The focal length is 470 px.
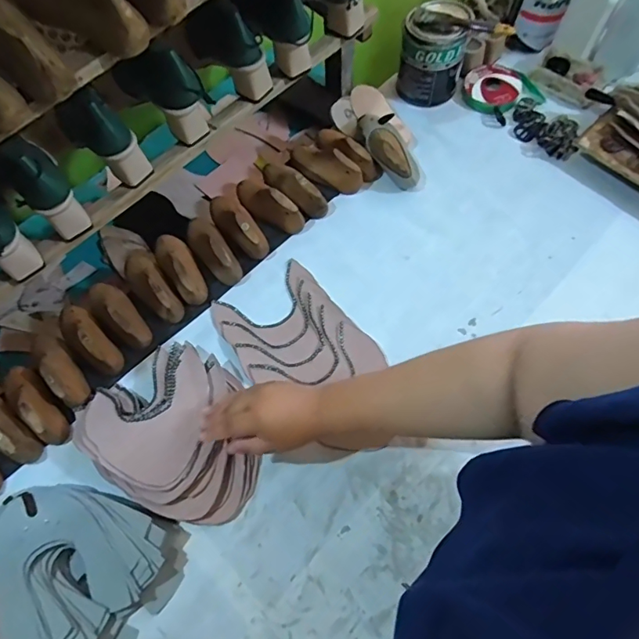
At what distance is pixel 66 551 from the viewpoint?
22.49 inches

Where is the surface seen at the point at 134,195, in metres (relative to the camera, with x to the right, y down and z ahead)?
(-0.275, -0.184, 0.696)

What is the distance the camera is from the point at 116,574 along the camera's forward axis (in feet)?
1.808

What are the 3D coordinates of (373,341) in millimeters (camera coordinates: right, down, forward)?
(78, 33, 689)

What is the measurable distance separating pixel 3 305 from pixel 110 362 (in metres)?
0.400

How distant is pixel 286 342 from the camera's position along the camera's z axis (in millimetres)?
694

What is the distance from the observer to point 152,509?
588 millimetres

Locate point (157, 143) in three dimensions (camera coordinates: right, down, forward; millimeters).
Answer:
(-367, -397, 1060)

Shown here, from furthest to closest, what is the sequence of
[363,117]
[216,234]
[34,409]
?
[363,117] → [216,234] → [34,409]

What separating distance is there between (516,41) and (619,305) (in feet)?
1.755

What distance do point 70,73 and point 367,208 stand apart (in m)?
0.457

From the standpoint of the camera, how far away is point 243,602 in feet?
1.871

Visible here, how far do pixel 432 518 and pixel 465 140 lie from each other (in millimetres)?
619

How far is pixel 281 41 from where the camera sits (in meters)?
0.704

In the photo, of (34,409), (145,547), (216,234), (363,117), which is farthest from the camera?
(363,117)

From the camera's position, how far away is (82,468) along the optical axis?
25.28 inches

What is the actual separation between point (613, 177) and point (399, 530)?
63.6 cm

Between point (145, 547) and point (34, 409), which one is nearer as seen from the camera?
point (145, 547)

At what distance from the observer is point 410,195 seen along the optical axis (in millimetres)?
792

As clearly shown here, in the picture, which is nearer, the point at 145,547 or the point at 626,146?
the point at 145,547

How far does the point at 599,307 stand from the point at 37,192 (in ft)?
2.553

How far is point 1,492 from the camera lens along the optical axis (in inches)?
24.93

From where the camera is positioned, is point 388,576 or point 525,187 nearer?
point 388,576
